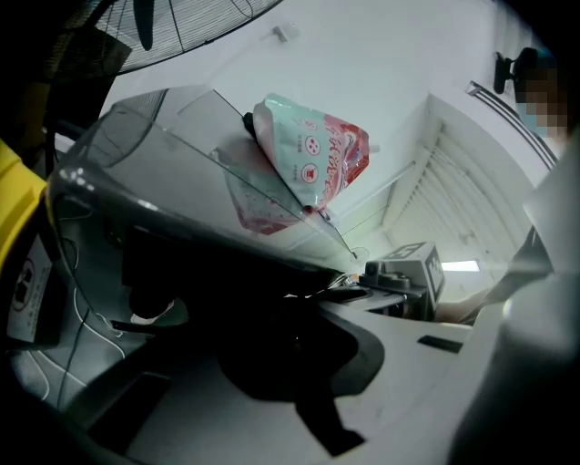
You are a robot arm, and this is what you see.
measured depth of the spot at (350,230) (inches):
136
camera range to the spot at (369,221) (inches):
138
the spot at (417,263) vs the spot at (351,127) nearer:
spot at (417,263)
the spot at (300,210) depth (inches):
7
